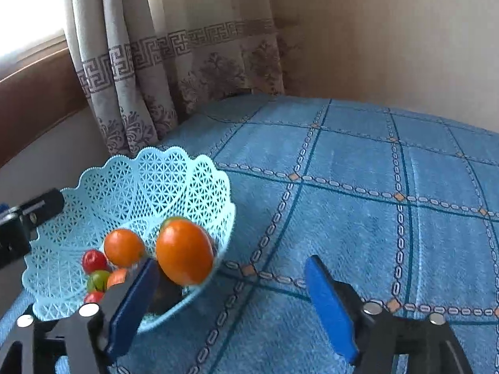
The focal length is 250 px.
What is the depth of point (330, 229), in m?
0.213
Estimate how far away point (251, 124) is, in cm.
39.3
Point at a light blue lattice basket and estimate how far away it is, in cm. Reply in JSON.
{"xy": [132, 194], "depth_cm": 27.5}
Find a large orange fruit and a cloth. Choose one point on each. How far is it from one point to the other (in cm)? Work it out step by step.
Large orange fruit: pixel (183, 246), depth ≈ 13.8 cm
Cloth: pixel (169, 27), depth ≈ 35.9 cm
Offset in the image plane ≈ 34.5 cm
Depth offset = 35.9 − 13.8 = 22.1 cm
Straight-line distance = √(offset in the image plane² + depth offset²) = √(34.5² + 22.1²) = 41.0 cm
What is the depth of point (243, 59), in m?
0.561
